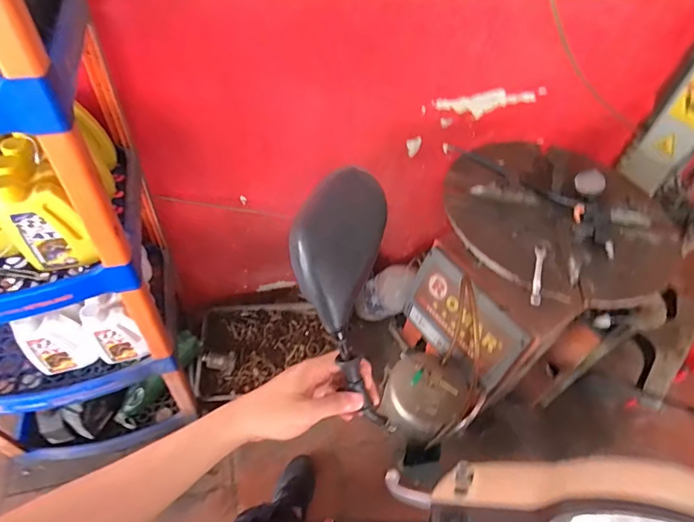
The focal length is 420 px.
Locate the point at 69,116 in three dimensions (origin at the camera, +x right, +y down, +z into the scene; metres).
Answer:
(-0.379, -0.197, 0.579)

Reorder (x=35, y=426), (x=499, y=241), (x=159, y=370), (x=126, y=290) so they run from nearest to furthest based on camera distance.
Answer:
(x=126, y=290) < (x=499, y=241) < (x=159, y=370) < (x=35, y=426)

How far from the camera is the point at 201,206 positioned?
1220 millimetres

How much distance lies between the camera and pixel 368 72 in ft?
3.705

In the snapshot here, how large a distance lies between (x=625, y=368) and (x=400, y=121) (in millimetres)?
1187

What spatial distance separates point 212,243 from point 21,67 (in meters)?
0.864

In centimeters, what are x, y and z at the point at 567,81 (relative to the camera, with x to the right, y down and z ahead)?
(63.7, -51.8, 122.7)

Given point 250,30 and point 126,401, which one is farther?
point 126,401

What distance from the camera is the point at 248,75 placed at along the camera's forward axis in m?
1.030

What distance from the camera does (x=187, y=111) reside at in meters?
1.009

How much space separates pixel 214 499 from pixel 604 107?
1618 millimetres

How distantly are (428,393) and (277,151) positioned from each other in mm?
767

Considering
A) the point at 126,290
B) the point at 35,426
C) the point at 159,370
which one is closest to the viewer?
the point at 126,290

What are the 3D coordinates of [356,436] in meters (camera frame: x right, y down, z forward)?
(0.028, 0.525, 1.270)

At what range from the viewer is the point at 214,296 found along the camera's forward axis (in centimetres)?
150.8

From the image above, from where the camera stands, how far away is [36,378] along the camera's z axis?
1.029 meters

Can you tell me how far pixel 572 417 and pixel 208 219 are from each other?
1.333 m

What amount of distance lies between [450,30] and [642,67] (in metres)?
0.713

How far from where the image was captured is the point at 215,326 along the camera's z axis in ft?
4.746

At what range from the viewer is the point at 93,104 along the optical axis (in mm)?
871

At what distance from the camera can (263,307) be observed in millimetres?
1557

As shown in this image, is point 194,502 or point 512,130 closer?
point 194,502

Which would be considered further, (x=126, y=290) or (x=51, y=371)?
(x=51, y=371)
